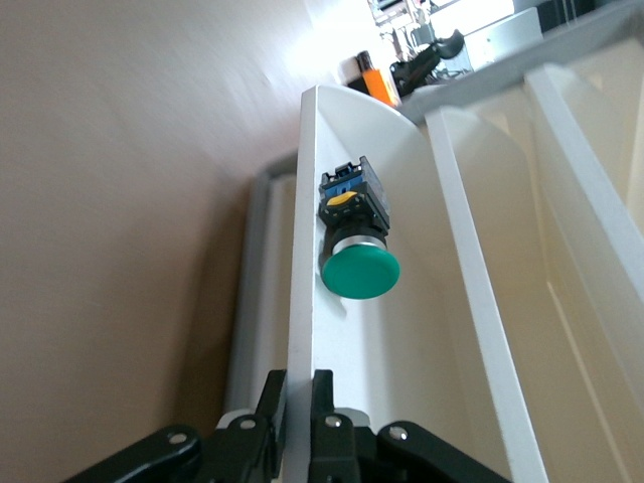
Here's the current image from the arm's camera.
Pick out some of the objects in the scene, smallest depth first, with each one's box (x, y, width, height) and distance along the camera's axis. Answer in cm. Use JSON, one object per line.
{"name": "green push button", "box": [322, 245, 78, 54], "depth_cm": 19.5}
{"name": "orange and black bottle", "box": [356, 51, 42, 56], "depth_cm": 73.2}

